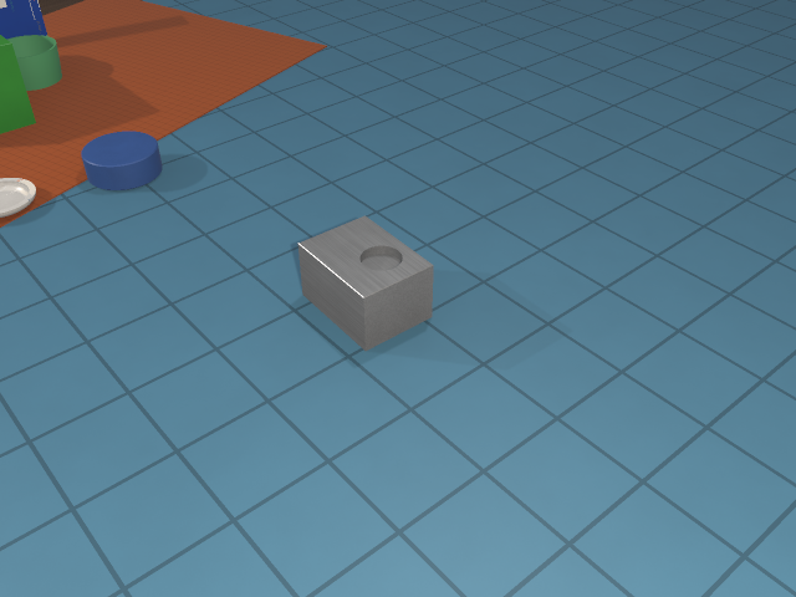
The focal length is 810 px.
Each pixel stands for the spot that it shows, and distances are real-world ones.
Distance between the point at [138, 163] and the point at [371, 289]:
26.3 centimetres
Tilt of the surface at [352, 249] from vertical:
90 degrees
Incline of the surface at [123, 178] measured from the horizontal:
90 degrees
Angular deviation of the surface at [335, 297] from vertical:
0 degrees
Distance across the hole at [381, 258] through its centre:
2.6 centimetres
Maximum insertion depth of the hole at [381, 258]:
0.6 centimetres
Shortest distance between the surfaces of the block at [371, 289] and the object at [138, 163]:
19.5 centimetres
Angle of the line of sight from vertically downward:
51 degrees
